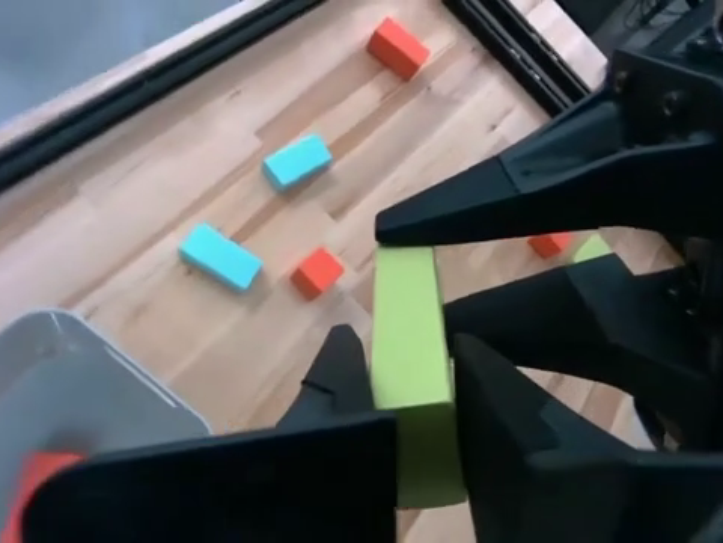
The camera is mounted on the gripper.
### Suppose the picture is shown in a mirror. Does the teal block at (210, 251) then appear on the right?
yes

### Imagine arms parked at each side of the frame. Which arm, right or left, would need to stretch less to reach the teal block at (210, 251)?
left

